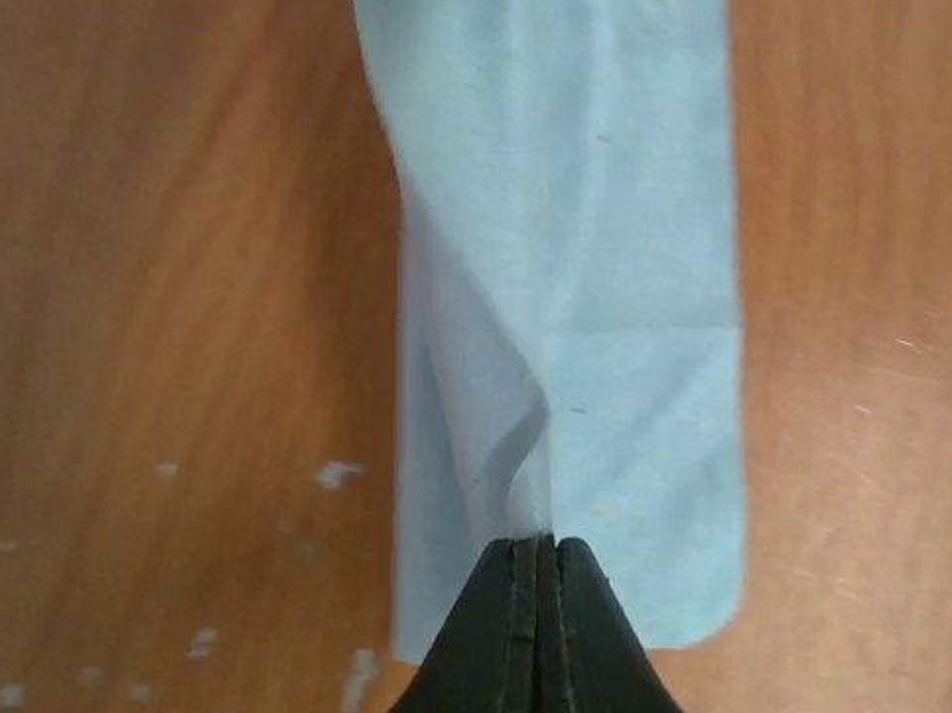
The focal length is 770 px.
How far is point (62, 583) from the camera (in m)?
0.13
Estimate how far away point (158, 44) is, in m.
0.14
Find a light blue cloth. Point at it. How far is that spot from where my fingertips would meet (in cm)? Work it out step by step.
Where the fingertips would meet: at (534, 587), depth: about 9.5 cm
Light blue cloth: at (544, 38), depth: about 14.6 cm
Ahead = object depth - fingertip depth = 14.6 - 9.5 = 5.1 cm
Right of the fingertips: about 0.3 cm
Down from the fingertips: about -8.6 cm
Straight-line distance = sqrt(ahead^2 + right^2 + down^2) = sqrt(5.1^2 + 0.3^2 + (-8.6)^2) = 10.0 cm
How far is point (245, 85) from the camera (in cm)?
14.4
